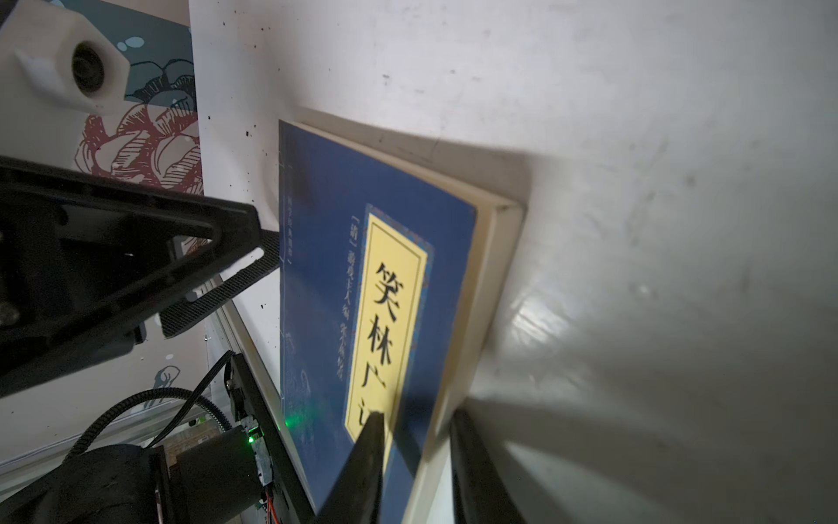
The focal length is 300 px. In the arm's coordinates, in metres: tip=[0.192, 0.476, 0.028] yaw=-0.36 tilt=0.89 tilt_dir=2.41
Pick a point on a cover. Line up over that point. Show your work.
Cover: at (326, 272)
Where the gripper would land: (414, 425)
Offset right in the picture ≈ -0.053 m
Offset up in the picture ≈ 0.039 m
Picture right, in the arm's axes = (cos(yaw), sin(yaw)) = (cos(-0.36), sin(-0.36)) = (0.936, -0.352)
Picture up, in the arm's axes = (-sin(yaw), cos(yaw)) = (0.352, 0.936)
Move = offset right · picture right + offset up · picture up = -0.053 · (0.936, -0.352) + 0.039 · (0.352, 0.936) = (-0.036, 0.055) m
Goal = tip + move = (0.192, 0.476) + (-0.036, 0.055) = (0.156, 0.531) m
Distance to move = √((-0.036)² + 0.055²) = 0.066 m
Lined up before the move (within 0.02 m)? 0.066 ≥ 0.02, so no
